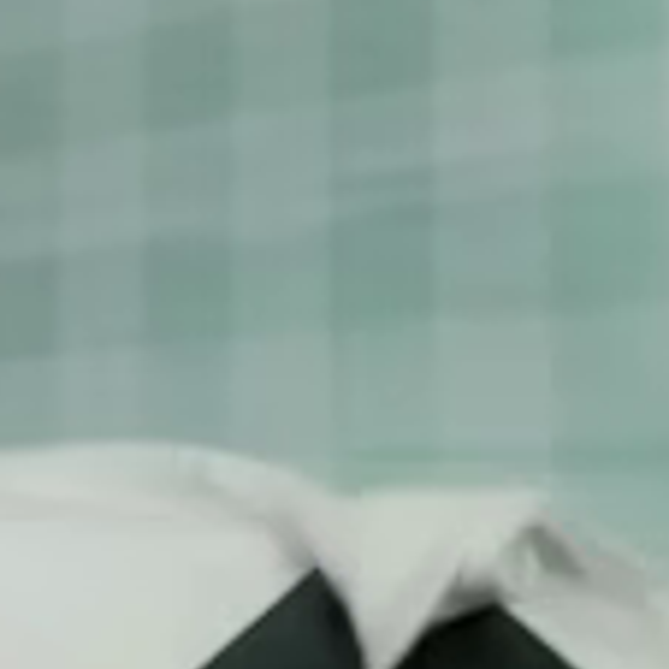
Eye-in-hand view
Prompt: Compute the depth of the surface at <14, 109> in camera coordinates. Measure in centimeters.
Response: approximately 53.3 centimeters

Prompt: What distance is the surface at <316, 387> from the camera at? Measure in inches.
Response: approximately 17.9 inches

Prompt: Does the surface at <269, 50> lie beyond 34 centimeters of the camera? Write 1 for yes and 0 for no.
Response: 1

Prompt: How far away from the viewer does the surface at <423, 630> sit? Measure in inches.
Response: approximately 6.3 inches

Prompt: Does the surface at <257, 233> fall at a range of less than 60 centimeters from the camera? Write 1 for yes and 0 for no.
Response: 1

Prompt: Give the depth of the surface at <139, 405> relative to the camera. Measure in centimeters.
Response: approximately 49.1 centimeters

